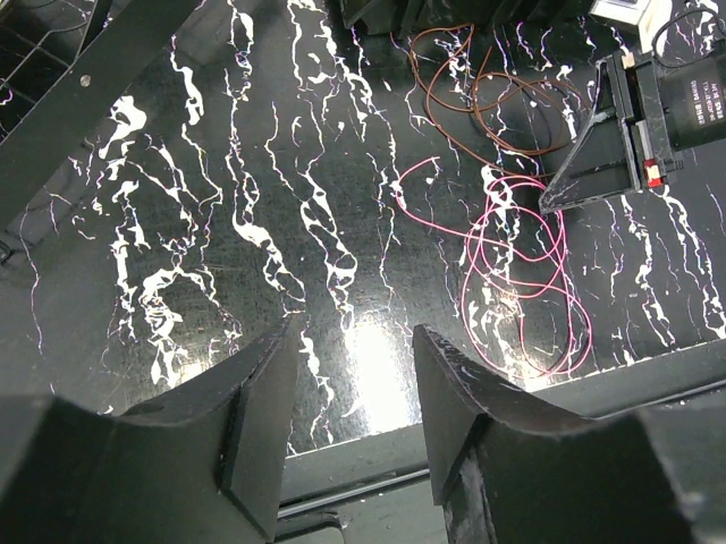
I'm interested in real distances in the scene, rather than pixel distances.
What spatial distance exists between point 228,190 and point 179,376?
14.9cm

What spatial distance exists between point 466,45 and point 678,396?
38.1 cm

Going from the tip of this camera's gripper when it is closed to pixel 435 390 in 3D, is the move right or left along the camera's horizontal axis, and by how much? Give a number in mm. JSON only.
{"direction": "right", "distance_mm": 21}

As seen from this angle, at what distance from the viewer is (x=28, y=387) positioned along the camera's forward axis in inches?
12.14

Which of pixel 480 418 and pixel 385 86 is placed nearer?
pixel 480 418

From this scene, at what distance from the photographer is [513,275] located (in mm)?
387

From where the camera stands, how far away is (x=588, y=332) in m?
0.389

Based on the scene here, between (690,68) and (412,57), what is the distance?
217mm

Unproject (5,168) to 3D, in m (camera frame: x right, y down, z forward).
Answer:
(-0.225, -0.068, 0.274)

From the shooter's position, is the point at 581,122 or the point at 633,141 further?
the point at 581,122

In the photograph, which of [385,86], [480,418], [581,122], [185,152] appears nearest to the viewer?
[480,418]

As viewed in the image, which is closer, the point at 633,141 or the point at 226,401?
the point at 226,401

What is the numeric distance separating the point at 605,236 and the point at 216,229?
0.347 metres

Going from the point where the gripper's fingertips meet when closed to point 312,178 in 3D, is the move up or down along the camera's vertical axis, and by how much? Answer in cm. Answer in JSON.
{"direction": "up", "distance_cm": 10.1}

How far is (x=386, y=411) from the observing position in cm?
34.8

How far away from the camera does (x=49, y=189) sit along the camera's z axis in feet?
1.093

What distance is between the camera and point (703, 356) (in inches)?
16.10

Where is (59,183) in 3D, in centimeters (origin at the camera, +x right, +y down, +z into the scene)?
(-23.4, -7.2, 33.5)

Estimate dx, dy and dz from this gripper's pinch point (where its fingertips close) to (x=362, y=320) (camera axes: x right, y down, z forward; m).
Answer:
(0.000, 0.016, 0.208)

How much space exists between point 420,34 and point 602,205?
9.28 inches

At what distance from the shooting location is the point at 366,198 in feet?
1.232

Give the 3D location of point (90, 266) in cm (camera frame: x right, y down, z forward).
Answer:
(-20.6, -0.7, 32.9)

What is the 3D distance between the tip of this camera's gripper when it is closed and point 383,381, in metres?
0.213

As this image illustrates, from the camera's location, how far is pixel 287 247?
35.7cm

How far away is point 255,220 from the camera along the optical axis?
35.6cm

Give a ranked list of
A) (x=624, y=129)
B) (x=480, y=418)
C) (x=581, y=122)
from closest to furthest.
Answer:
1. (x=480, y=418)
2. (x=624, y=129)
3. (x=581, y=122)

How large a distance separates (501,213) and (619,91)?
0.127 meters
